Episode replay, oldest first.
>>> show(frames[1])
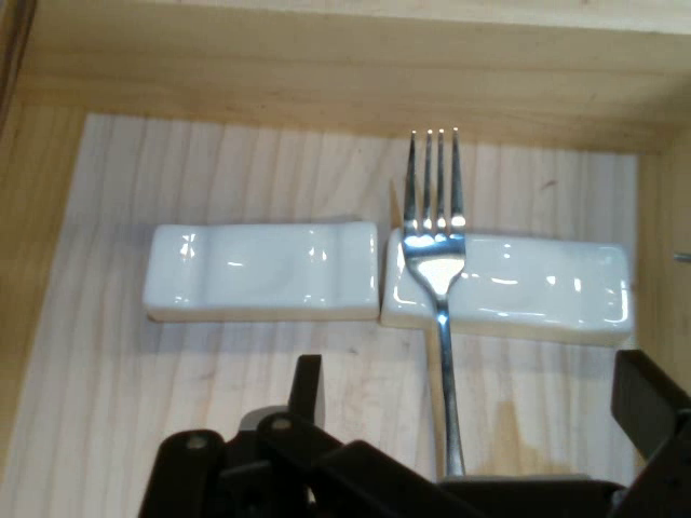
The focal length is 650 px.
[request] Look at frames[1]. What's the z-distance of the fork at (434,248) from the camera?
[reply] 28.3 cm
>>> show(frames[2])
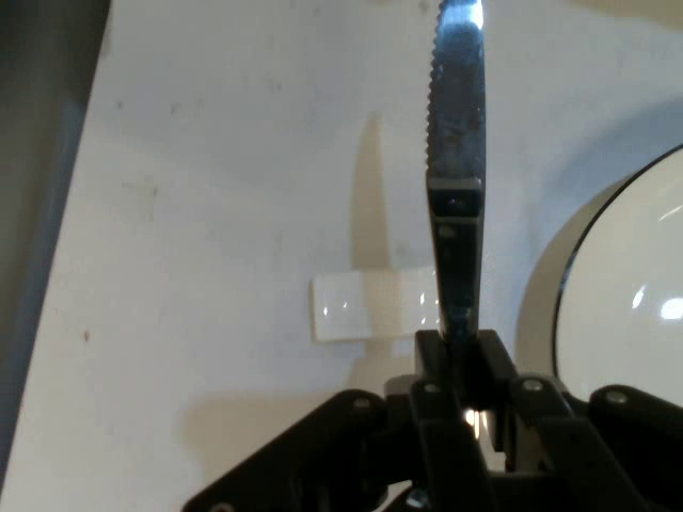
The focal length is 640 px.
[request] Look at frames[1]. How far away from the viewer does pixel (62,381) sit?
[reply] 30.0 cm
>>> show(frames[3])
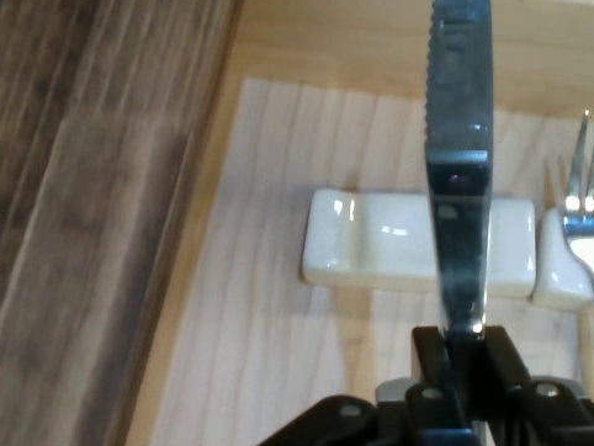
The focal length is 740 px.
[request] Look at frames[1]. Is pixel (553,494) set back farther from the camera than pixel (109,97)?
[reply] Nope
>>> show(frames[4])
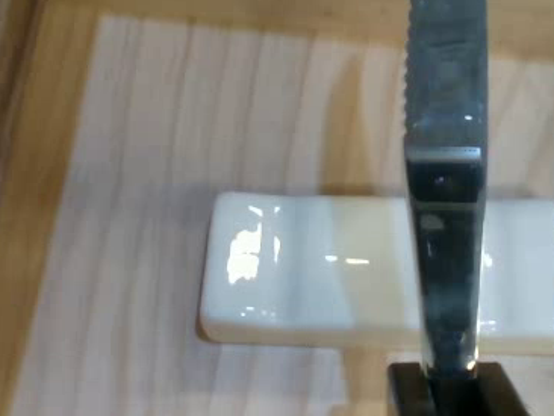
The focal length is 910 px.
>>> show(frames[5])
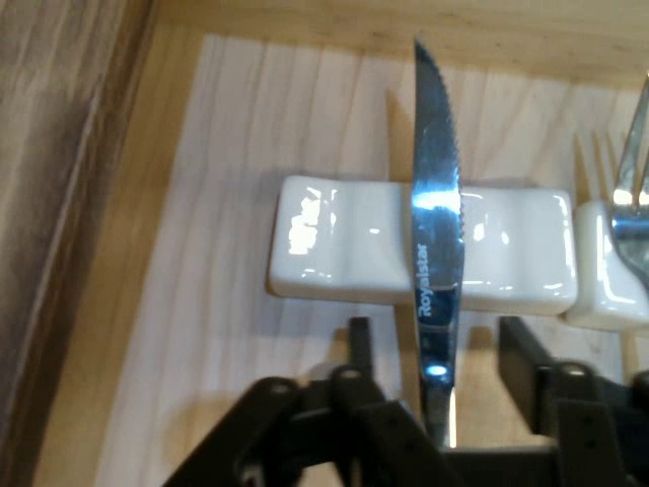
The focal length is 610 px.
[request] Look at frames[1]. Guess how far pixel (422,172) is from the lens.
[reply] 29.7 cm
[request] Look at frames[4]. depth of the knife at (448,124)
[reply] 13.6 cm
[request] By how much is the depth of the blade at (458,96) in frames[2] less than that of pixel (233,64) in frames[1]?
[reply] 14.3 cm
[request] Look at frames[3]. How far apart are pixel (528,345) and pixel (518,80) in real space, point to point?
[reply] 12.2 cm
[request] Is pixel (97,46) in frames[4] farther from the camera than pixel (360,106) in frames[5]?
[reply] Yep
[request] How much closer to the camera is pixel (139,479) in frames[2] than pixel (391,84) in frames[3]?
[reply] 6.2 cm
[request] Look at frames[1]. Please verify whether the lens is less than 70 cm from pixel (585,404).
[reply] Yep
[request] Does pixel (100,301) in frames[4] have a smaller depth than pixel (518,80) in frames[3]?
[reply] Yep
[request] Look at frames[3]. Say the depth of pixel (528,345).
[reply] 33.1 cm
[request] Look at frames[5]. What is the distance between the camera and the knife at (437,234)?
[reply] 20.6 cm
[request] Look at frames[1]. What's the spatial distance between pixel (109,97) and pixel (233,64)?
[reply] 7.9 cm
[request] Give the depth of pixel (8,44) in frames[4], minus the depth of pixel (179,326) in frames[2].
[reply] -12.6 cm
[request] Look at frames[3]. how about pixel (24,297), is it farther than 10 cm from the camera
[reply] Yep
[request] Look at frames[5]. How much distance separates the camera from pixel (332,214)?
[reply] 21.7 cm
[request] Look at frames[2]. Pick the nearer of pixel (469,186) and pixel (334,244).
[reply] Pixel (469,186)
